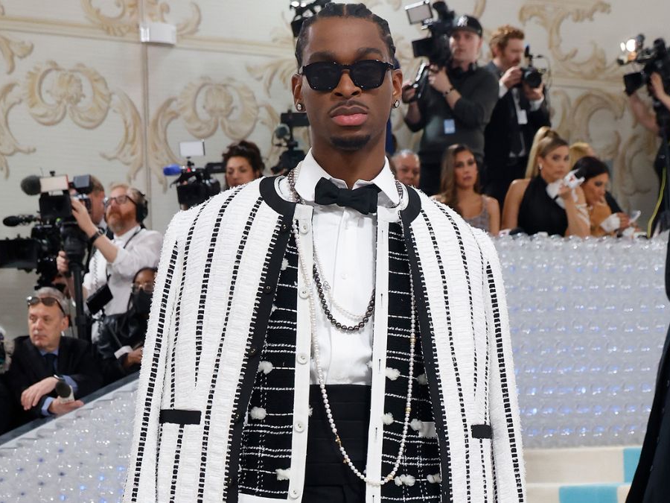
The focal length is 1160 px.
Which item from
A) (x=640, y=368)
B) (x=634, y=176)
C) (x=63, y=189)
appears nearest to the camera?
(x=640, y=368)

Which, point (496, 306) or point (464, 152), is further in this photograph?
point (464, 152)

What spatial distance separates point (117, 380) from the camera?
4.94m

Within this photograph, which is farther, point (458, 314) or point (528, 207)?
point (528, 207)

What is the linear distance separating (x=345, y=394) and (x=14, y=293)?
221 inches

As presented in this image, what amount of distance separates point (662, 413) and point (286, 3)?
5.64m

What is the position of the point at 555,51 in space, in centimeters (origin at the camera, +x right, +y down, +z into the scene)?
(164, -149, 862)

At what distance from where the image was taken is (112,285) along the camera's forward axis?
18.6 ft

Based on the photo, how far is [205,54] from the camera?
767 centimetres

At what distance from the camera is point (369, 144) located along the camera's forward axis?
1.89m

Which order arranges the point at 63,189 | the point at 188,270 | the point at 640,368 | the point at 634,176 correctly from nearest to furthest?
the point at 188,270 < the point at 640,368 < the point at 63,189 < the point at 634,176

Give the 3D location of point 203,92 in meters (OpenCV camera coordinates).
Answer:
(-0.87, -1.05, 7.65)

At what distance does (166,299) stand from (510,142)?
5.02 m

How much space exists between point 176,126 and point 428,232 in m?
5.80

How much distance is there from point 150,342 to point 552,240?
11.3 feet

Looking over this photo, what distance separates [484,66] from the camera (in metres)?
6.57

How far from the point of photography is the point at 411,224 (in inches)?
76.1

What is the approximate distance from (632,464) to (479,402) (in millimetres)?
2715

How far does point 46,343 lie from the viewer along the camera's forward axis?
16.4 ft

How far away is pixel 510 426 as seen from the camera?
1907 mm

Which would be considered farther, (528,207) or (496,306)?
(528,207)

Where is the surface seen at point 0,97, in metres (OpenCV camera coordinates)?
(-2.07, -0.95, 7.15)

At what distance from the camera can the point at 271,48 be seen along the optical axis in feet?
25.7
